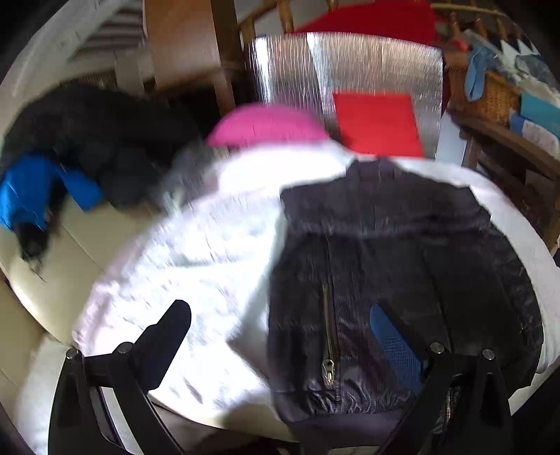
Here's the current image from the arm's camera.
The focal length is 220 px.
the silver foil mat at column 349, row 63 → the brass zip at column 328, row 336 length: 113.3 cm
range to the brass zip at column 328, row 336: 23.1 cm
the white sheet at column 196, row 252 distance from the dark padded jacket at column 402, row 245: 39.8 cm
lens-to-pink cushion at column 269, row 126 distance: 60.6 cm
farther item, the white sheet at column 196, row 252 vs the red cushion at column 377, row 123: The red cushion
